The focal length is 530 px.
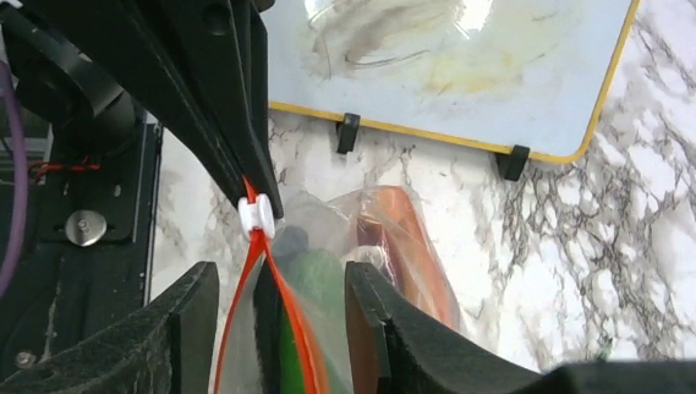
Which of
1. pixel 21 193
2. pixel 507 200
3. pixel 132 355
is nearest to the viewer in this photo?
pixel 132 355

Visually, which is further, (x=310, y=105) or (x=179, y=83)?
(x=310, y=105)

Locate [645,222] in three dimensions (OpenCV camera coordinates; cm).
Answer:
(26.4, 2.3, 49.1)

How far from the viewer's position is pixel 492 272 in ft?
1.441

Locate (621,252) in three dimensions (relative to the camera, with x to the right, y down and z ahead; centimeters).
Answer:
(23.4, 4.8, 47.1)

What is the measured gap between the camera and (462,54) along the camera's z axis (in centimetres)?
43.8

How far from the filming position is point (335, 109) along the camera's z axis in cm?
44.6

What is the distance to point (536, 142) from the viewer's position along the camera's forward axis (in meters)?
0.461

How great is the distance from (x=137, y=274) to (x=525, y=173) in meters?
0.342

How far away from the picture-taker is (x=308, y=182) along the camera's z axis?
44.3 cm

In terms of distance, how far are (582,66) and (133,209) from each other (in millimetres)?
375

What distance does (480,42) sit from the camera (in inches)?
17.17

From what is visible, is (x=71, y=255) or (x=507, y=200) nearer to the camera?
(x=71, y=255)

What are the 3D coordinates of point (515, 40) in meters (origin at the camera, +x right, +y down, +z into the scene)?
(0.133, -0.125, 0.437)

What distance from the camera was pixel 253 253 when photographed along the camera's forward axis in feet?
0.588

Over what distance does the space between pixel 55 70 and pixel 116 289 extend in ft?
0.523

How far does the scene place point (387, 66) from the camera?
0.439m

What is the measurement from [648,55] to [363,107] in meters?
0.349

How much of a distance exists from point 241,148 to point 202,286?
2.57 inches

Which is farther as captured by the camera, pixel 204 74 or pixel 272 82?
pixel 272 82

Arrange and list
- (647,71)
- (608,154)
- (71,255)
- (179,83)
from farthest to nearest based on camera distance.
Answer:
(647,71) → (608,154) → (71,255) → (179,83)

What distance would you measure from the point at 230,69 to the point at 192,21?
0.72 inches

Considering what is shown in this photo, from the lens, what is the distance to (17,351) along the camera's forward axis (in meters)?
0.338
